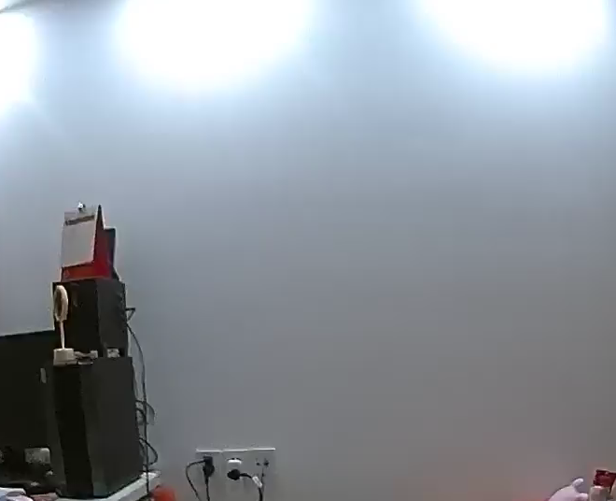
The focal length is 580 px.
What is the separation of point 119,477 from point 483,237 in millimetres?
1278

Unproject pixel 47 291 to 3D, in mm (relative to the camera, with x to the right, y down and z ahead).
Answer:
(-879, 108, 1802)

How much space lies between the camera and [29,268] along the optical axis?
5.985ft

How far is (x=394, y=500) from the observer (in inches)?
62.50

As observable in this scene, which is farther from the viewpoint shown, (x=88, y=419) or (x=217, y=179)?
(x=217, y=179)

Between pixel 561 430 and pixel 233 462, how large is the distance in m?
1.017

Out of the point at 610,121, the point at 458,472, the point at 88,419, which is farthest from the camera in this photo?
the point at 610,121

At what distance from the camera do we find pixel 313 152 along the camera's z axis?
5.897ft

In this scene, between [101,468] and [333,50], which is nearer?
[101,468]

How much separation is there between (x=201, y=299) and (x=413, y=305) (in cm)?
64.2

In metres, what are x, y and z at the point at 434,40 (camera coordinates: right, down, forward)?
(0.415, -0.726, 1.842)

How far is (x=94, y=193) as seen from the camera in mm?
1844

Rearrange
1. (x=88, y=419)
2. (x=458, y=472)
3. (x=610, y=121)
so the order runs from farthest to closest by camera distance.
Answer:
(x=610, y=121) > (x=458, y=472) > (x=88, y=419)

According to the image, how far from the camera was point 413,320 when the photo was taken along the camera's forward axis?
5.511ft

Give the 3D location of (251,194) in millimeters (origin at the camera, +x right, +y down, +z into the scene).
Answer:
(-175, -175, 1789)

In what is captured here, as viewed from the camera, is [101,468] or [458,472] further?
[458,472]

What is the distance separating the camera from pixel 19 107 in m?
1.949

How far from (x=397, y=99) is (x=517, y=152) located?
419 millimetres

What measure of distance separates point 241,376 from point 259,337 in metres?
0.127

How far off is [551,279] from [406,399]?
1.925ft

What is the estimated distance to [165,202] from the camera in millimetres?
1811

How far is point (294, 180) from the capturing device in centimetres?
178.5

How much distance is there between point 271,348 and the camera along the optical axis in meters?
1.699
